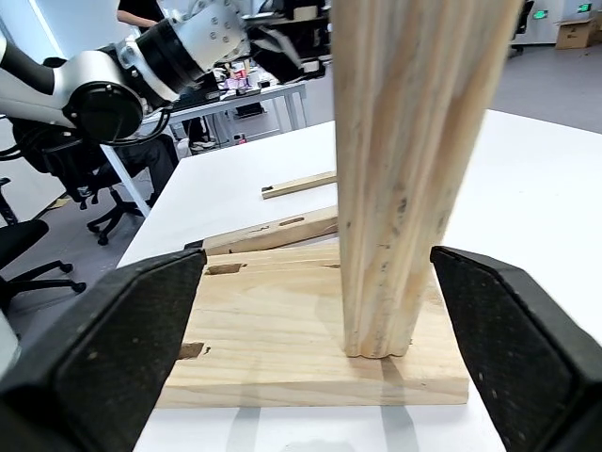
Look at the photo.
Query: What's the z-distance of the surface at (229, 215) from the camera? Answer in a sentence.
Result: I'd estimate 43.6 centimeters.
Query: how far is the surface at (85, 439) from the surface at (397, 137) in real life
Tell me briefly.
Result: Estimated: 10.4 centimeters.
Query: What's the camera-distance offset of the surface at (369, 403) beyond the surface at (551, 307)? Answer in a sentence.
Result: My estimate is 10.5 centimeters.
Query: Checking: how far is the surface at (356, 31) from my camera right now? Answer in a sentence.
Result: It's roughly 6.5 centimeters from the lens.
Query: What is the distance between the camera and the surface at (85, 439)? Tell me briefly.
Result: Estimated at 6.1 centimeters.
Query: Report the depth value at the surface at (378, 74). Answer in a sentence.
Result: That's 7.0 centimeters.
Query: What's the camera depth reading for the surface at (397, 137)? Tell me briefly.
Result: Depth: 8.0 centimeters.
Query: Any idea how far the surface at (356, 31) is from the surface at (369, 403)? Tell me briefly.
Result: Just about 17.8 centimeters.
